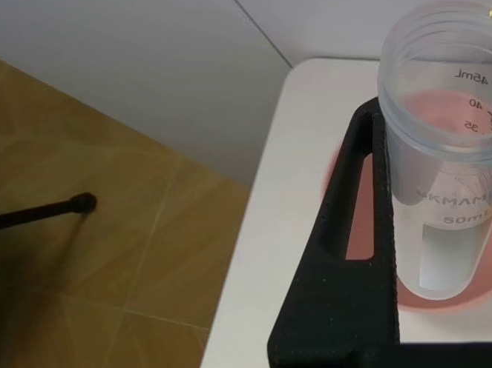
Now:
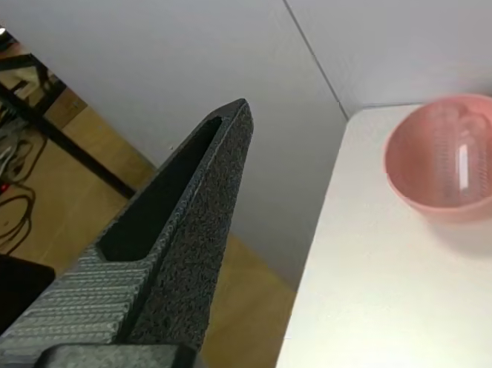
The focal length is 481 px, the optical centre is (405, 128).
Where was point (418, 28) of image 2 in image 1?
out of view
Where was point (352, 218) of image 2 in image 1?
[283, 237]
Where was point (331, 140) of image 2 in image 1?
[266, 84]
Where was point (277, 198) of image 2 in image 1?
[210, 126]
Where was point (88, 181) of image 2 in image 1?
hidden
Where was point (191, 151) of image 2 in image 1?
on the gripper
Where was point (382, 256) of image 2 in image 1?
hidden
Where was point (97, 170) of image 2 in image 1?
hidden
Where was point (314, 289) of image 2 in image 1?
[229, 339]
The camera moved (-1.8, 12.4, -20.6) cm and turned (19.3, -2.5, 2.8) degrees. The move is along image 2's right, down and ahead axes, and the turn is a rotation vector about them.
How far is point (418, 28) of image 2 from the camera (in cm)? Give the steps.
Same point in image 1: out of view, so can't triangulate
Estimated depth ≈ 55.4 cm
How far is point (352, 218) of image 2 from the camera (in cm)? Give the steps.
Same point in image 1: (283, 237)
Lens distortion: small
Without the rotation = (283, 237) rotated by (-19.3, 2.5, -2.8) degrees = (299, 434)
Disparity in y = 434 − 218 = 216 px
Pixels from centre = 434 − 128 = 306 px
Depth = (focal length × move down − pixels from centre × move ahead) ÷ disparity = (481 × 12.4 − 306 × (-20.6)) ÷ 216 = (5964.4 − (-6303.6)) ÷ 216 = 12268 ÷ 216 = 56.8 cm
